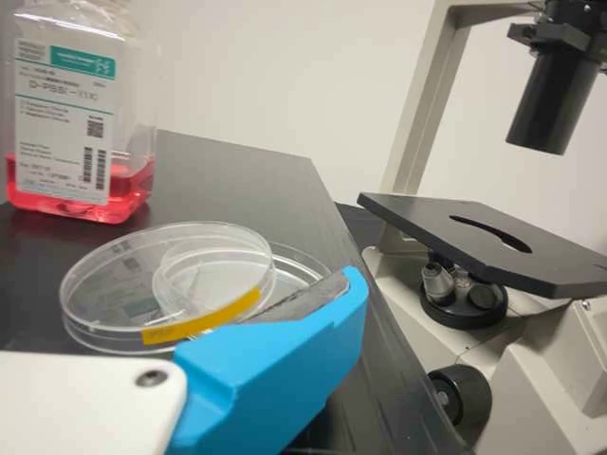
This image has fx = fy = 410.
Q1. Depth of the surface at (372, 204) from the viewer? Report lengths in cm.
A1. That's 43 cm.

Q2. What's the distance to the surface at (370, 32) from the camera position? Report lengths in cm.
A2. Its depth is about 89 cm.

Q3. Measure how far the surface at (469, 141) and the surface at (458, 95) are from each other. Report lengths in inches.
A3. 4 in

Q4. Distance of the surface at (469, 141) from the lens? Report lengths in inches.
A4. I'd say 38 in.

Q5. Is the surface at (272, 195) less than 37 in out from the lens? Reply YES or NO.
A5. YES

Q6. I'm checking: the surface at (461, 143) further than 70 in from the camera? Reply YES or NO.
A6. NO

